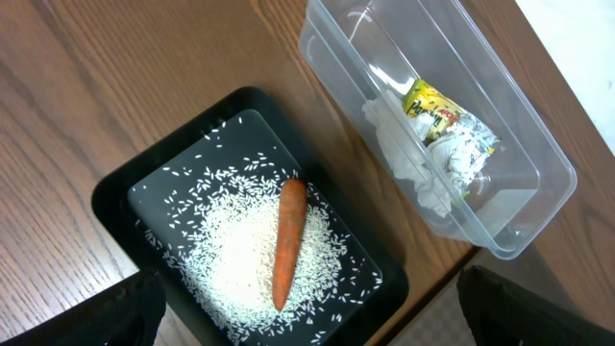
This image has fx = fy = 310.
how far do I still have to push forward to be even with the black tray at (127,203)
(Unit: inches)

7.2 in

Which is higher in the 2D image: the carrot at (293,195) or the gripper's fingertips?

The carrot at (293,195)

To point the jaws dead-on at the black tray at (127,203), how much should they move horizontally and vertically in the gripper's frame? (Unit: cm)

Left by 17.4 cm and down by 8.4 cm

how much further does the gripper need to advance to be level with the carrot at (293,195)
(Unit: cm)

19.9 cm

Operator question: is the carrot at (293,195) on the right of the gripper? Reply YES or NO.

NO

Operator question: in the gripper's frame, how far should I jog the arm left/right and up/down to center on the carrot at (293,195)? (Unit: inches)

Left by 0.6 in and down by 3.3 in

